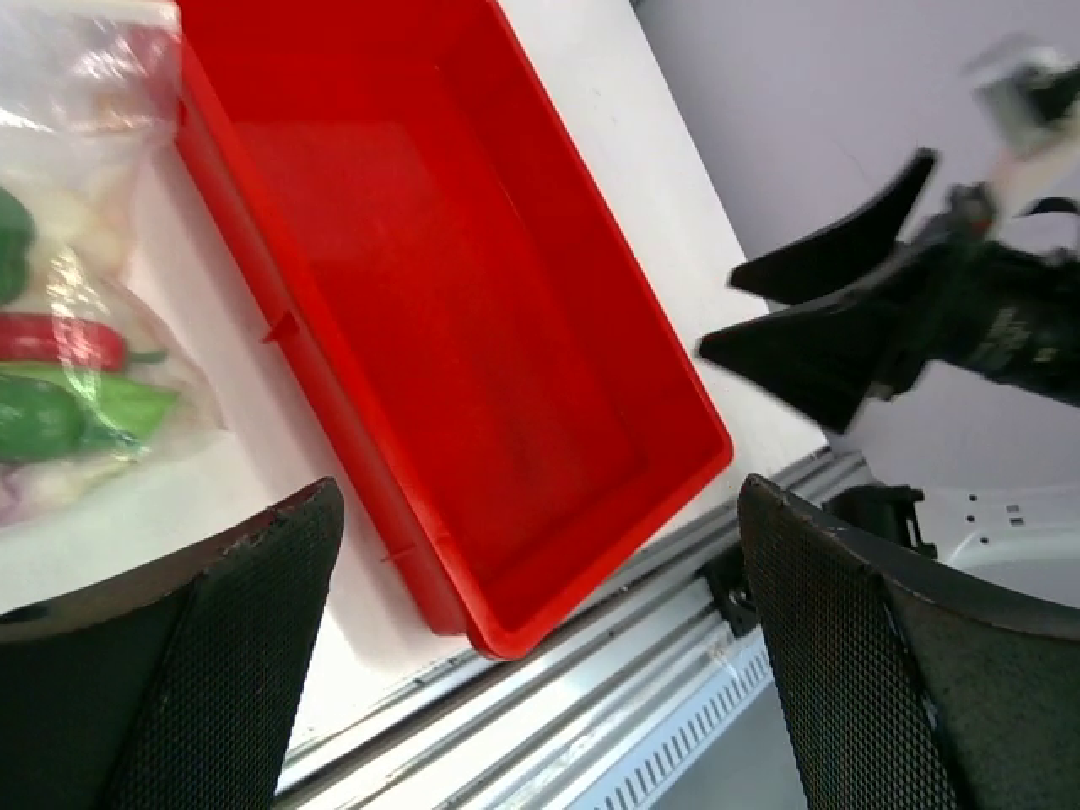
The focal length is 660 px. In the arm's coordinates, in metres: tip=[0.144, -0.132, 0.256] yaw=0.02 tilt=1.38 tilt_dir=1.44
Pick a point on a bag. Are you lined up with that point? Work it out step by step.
Bag: at (78, 253)
Going straight down, the gripper lands at: (231, 619)
Gap right in the image ≈ -0.110 m
Gap up in the image ≈ 0.174 m
Image right, in the arm's axes = (cos(yaw), sin(yaw)) = (cos(0.02), sin(0.02)) = (1.000, 0.020)
Image up, in the arm's axes = (-sin(yaw), cos(yaw)) = (-0.020, 1.000)
Move = gap right × image right + gap up × image up = -0.110 × (1.000, 0.020) + 0.174 × (-0.020, 1.000) = (-0.113, 0.172) m
New position = tip + move = (0.144, -0.132) + (-0.113, 0.172) = (0.031, 0.040) m
Length of the move = √((-0.113)² + 0.172²) = 0.206 m
Lined up (within 0.02 m)? 0.206 ≥ 0.02, so no
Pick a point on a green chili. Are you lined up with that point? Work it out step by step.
Green chili: at (68, 414)
Going straight down, the gripper lands at: (231, 619)
Gap right in the image ≈ -0.091 m
Gap up in the image ≈ 0.081 m
Image right, in the arm's axes = (cos(yaw), sin(yaw)) = (cos(0.02), sin(0.02)) = (1.000, 0.020)
Image up, in the arm's axes = (-sin(yaw), cos(yaw)) = (-0.020, 1.000)
Move = gap right × image right + gap up × image up = -0.091 × (1.000, 0.020) + 0.081 × (-0.020, 1.000) = (-0.093, 0.079) m
New position = tip + move = (0.144, -0.132) + (-0.093, 0.079) = (0.051, -0.053) m
Length of the move = √((-0.093)² + 0.079²) = 0.122 m
Lined up (within 0.02 m)? 0.122 ≥ 0.02, so no
